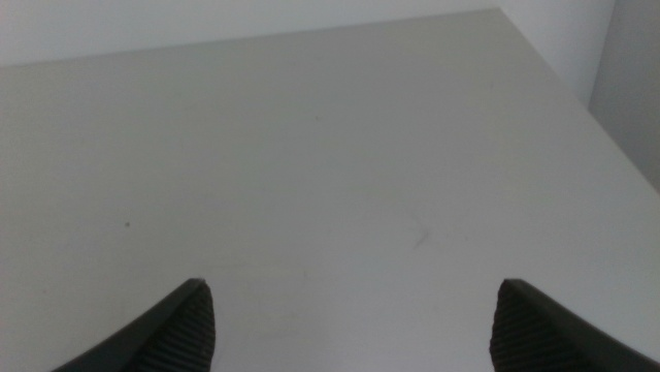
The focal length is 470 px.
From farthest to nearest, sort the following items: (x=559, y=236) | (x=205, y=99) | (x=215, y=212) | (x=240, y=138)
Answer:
(x=205, y=99), (x=240, y=138), (x=215, y=212), (x=559, y=236)

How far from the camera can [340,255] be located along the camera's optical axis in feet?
1.02

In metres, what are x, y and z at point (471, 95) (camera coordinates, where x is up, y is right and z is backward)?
(0.086, 0.135, -0.446)

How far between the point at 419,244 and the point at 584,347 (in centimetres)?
23.1

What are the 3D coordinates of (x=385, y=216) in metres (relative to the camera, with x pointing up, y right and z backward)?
(-0.022, 0.040, -0.335)

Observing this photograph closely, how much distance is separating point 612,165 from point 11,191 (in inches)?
19.14

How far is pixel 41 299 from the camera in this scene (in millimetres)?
307

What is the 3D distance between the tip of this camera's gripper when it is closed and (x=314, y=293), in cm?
17.6

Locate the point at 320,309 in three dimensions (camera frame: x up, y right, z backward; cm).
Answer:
(-7.4, -0.6, -28.1)

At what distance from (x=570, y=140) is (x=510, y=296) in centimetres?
31.7

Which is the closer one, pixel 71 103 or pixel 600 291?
pixel 600 291

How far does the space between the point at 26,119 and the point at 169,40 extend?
20.2cm

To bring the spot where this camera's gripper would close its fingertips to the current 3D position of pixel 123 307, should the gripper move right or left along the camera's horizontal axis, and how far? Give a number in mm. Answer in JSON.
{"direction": "left", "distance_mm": 137}

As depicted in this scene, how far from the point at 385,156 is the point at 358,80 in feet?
0.45

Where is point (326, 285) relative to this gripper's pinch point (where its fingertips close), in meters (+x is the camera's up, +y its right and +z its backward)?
(-0.031, -0.009, -0.175)

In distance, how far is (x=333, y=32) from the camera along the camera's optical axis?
59.7 cm

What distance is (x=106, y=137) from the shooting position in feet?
1.49

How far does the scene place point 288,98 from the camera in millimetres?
479

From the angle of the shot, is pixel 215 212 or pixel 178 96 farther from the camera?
pixel 178 96

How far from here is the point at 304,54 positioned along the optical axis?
0.56 meters

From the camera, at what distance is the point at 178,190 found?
15.01 inches

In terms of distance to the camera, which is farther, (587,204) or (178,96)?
(178,96)

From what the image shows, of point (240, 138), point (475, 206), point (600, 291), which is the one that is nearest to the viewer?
point (600, 291)

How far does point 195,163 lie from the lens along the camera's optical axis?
408 mm

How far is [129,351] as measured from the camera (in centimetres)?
8.0

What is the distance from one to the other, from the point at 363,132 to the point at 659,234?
0.23m

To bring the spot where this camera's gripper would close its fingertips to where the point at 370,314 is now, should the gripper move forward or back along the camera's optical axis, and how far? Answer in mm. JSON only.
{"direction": "forward", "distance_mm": 156}
